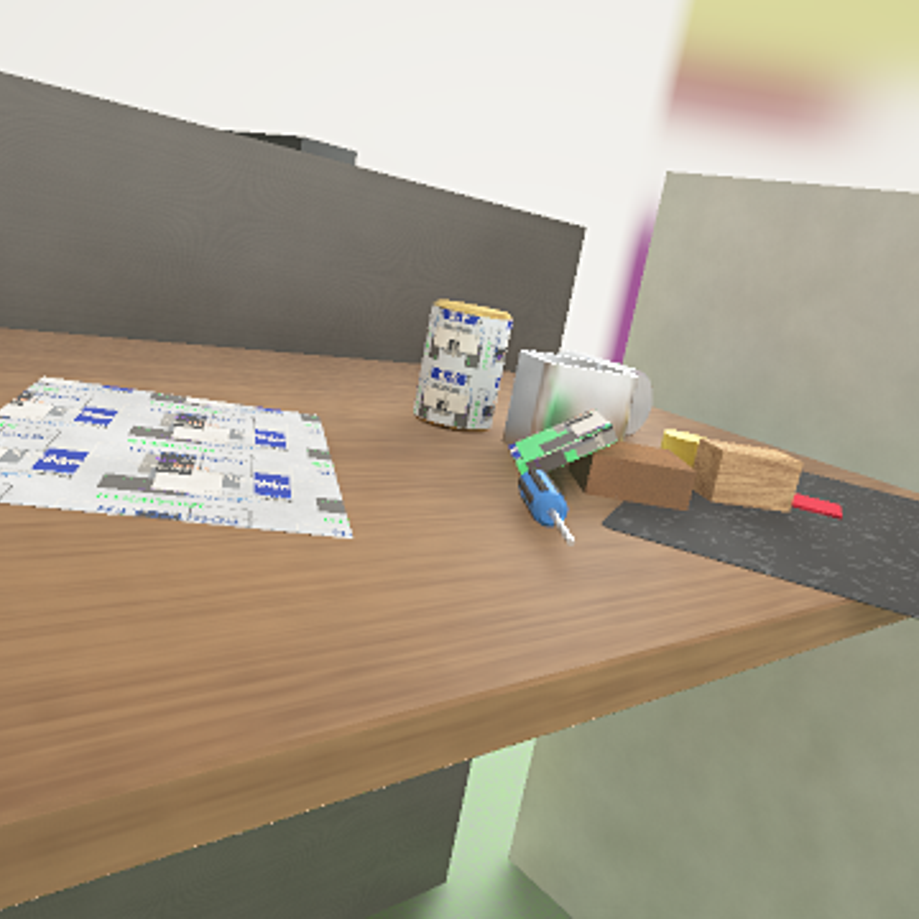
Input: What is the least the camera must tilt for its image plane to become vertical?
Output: 13 degrees
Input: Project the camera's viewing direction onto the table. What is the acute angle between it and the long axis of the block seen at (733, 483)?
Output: 76 degrees
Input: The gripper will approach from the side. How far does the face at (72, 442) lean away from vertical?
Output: 90 degrees
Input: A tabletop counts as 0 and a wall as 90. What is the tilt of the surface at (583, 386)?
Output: 90 degrees
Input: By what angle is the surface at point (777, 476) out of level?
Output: 90 degrees
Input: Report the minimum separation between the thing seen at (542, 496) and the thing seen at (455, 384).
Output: 19 centimetres
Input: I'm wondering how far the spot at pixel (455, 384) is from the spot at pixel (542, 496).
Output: 26 centimetres
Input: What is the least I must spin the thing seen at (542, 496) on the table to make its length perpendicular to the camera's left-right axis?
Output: 8 degrees
